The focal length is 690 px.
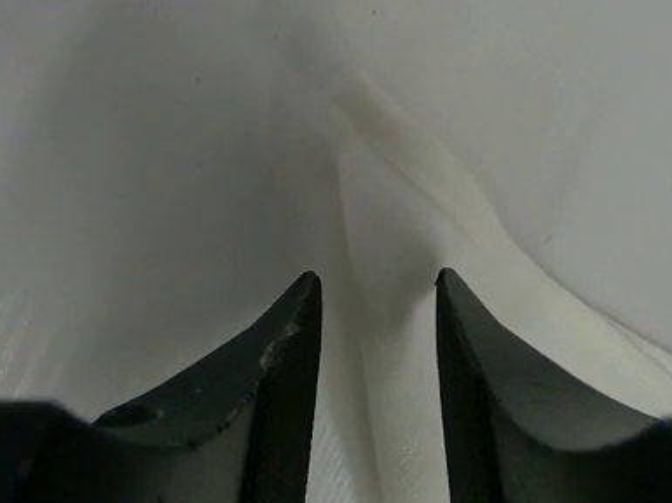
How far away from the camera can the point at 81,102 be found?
127mm

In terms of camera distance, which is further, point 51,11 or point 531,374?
point 51,11

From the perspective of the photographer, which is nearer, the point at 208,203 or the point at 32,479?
the point at 32,479

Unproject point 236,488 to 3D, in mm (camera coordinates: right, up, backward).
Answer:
(-9, -21, -65)

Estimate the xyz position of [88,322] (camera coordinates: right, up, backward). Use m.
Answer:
(-0.048, -0.013, -0.136)

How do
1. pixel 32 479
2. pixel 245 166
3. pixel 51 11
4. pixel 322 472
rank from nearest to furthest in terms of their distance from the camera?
1. pixel 32 479
2. pixel 51 11
3. pixel 245 166
4. pixel 322 472

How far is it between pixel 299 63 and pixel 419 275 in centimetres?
5.9

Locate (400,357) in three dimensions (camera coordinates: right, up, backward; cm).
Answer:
(1.6, -2.6, -17.1)

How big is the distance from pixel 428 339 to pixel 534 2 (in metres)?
0.090

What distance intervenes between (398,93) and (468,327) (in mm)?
69

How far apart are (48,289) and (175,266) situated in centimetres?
2.4

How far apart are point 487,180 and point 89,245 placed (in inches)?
3.76

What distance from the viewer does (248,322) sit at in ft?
0.496

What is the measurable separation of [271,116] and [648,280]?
0.437ft

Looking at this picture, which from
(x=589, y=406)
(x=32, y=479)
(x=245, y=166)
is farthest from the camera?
(x=245, y=166)

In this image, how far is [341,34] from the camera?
147 mm

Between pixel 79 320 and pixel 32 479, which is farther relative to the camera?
pixel 79 320

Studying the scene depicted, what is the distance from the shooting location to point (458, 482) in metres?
0.100

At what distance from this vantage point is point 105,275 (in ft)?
0.446

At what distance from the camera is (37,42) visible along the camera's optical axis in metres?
0.122

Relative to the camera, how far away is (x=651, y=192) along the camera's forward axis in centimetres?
20.2

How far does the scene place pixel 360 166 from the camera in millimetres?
156

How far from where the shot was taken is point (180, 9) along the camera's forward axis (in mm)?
132
